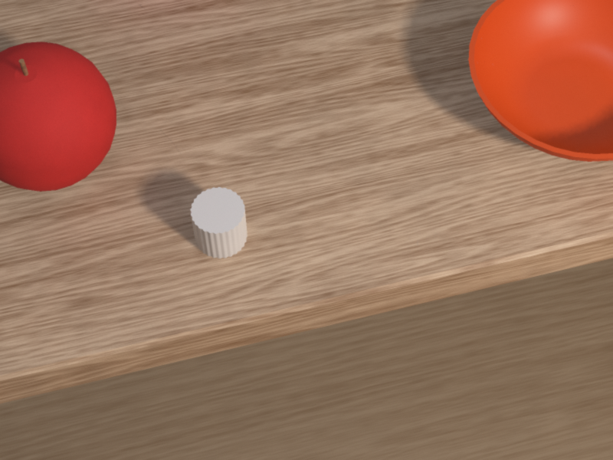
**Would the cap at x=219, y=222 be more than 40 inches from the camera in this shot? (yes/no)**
no

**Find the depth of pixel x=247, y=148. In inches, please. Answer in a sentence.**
Measured from the camera, pixel x=247, y=148 is 24.4 inches away.

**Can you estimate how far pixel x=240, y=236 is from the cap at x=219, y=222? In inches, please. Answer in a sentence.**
The segment joining the cap at x=219, y=222 and pixel x=240, y=236 has a length of 0.7 inches.

